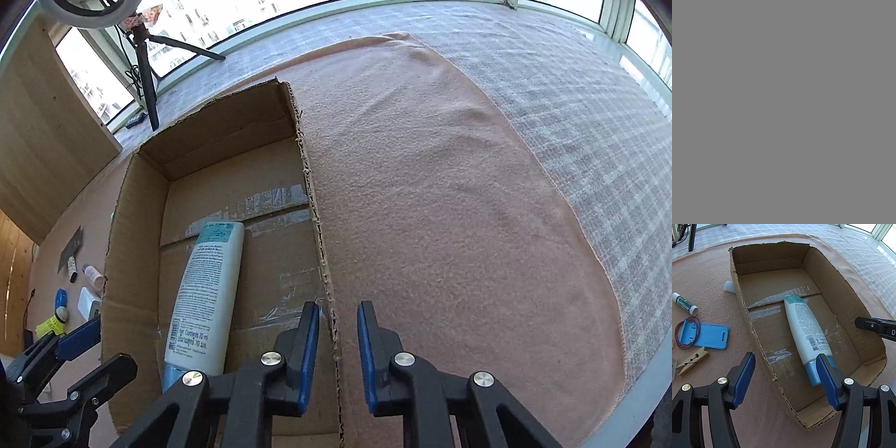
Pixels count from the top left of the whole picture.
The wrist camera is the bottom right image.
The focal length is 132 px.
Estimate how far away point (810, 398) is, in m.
0.165
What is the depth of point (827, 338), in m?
0.218
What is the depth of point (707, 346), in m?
0.165
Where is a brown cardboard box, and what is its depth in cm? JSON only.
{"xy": [827, 264], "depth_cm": 24.1}
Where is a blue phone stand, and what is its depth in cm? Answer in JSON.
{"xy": [708, 337], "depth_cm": 17.2}
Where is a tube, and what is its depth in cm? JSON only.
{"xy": [806, 324], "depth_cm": 19.3}
